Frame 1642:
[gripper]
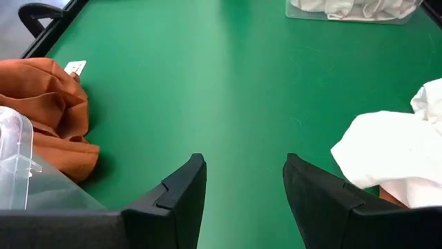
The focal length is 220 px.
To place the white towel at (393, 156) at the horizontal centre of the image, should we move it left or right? left
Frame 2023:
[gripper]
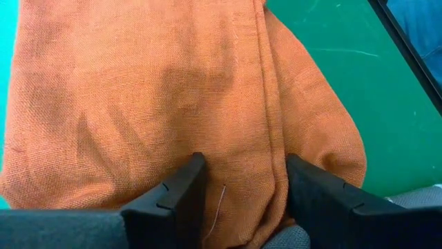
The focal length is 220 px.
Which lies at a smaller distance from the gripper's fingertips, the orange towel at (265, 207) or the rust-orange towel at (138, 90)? the orange towel
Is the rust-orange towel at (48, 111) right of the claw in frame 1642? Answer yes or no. no
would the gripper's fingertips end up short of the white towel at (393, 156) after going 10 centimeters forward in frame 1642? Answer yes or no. no
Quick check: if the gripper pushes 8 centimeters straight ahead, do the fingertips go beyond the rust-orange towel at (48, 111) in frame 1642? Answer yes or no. no
